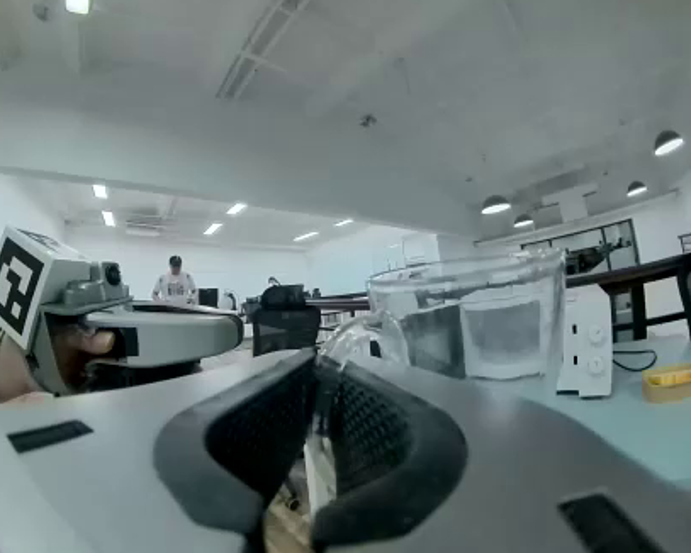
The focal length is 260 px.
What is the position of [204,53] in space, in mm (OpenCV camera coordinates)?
(-1381, -2105, 1670)

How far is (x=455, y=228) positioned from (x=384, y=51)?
14.417 ft

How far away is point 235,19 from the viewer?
138.2 centimetres

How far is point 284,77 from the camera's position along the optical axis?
87.97 inches

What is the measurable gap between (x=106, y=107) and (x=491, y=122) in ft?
17.357

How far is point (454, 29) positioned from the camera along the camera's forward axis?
1.767 m

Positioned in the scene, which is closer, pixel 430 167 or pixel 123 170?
pixel 123 170

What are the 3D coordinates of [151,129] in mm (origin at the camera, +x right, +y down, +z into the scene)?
(-1994, -1410, 1916)

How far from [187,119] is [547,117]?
544.9cm

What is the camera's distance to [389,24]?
169.9cm

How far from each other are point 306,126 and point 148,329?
3.472 metres

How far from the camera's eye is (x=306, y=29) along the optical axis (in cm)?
167.4

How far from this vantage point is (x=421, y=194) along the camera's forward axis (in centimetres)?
467.1

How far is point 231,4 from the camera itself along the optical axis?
1229 mm

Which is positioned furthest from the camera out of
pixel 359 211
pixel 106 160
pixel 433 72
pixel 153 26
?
pixel 359 211

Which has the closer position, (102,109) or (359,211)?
(102,109)

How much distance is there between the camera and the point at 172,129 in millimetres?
2041

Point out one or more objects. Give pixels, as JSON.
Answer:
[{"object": "clear glass cup", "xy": [469, 316]}]
